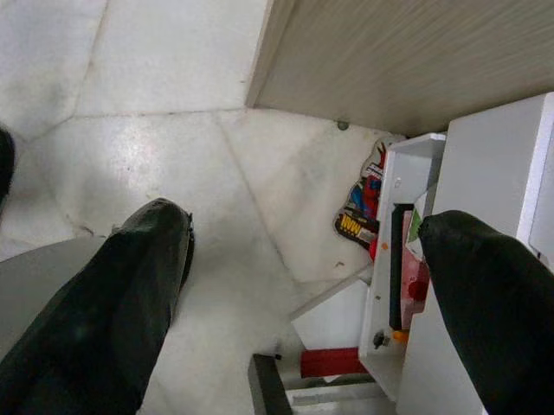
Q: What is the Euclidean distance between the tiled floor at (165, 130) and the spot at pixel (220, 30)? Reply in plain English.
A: Somewhere around 7.6 inches.
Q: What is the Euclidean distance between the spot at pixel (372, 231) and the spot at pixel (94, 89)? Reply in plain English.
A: Somewhere around 20.5 inches.
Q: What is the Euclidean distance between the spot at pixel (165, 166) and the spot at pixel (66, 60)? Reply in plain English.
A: Somewhere around 8.9 inches.
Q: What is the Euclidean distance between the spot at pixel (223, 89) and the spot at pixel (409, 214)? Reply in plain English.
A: Somewhere around 14.5 inches.
